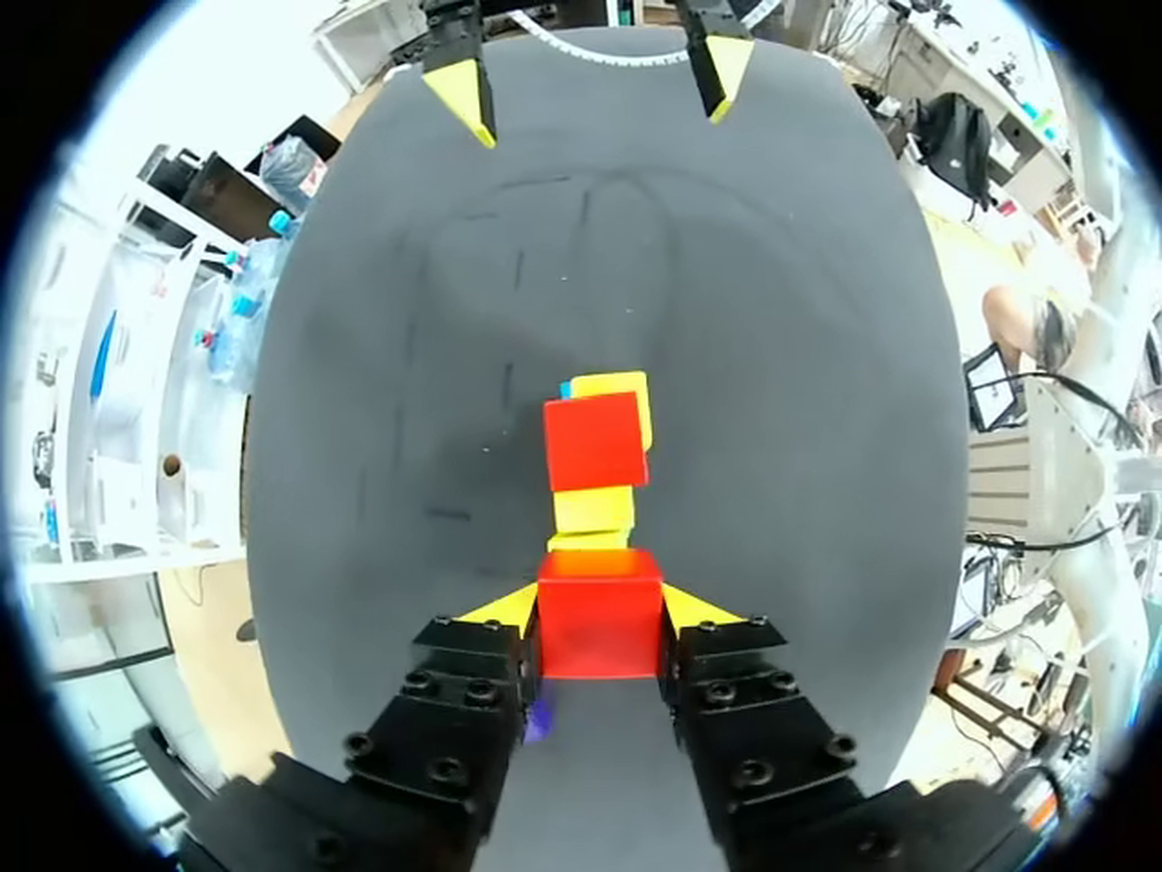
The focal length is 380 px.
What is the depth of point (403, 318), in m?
0.26
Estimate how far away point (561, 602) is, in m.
0.09
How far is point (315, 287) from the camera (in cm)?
27.7
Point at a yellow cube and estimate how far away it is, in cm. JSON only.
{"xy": [600, 509], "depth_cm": 14.7}
